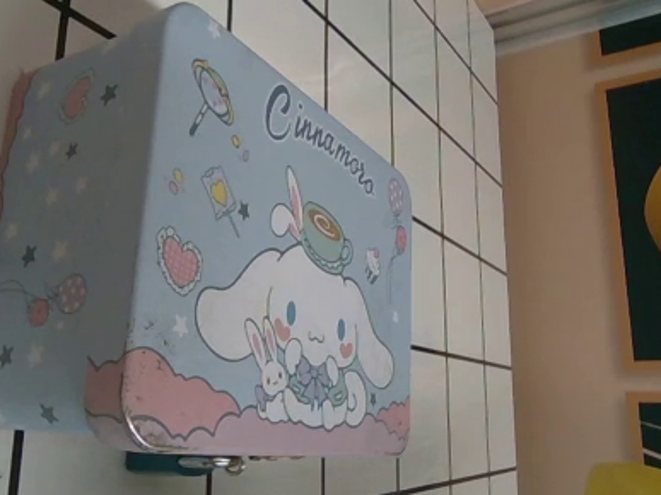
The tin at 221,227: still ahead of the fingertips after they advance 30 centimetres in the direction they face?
No
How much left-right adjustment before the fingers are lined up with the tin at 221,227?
1.5 centimetres left or so.
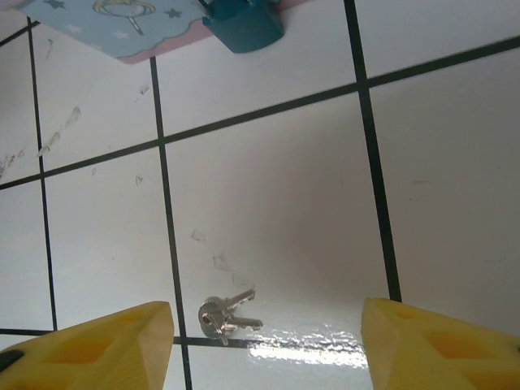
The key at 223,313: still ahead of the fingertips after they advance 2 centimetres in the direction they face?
Yes
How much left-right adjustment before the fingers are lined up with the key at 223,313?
1.9 centimetres left or so.
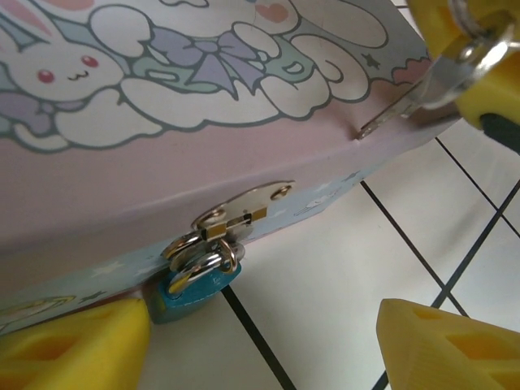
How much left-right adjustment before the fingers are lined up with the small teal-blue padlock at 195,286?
2.0 centimetres left or so.
